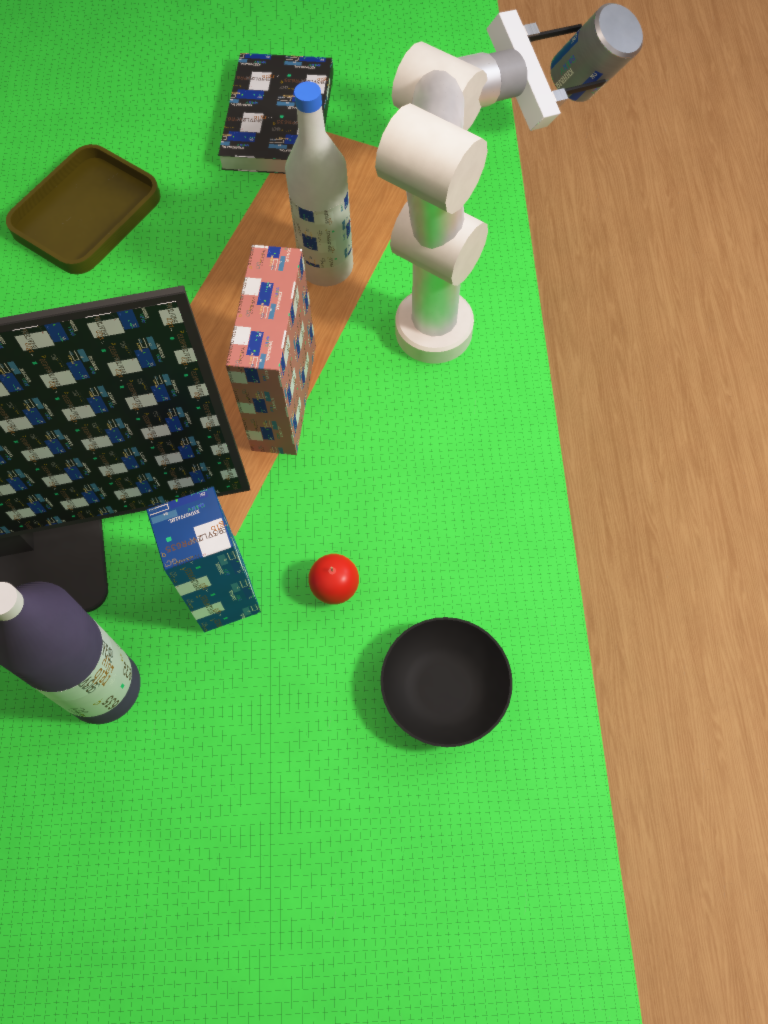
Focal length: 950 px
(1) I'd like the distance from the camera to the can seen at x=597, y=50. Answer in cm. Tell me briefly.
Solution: Looks like 120.1 cm.
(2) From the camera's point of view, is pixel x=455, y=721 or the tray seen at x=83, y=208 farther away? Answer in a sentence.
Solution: The tray seen at x=83, y=208, it's more distant.
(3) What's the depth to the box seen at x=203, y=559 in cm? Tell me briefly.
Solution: 94.6 cm, roughly.
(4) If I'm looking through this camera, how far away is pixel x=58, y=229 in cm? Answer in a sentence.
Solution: It's roughly 137.4 cm from the lens.
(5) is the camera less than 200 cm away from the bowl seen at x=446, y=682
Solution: Yes.
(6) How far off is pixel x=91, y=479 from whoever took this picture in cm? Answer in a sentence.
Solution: That's 101.6 cm.
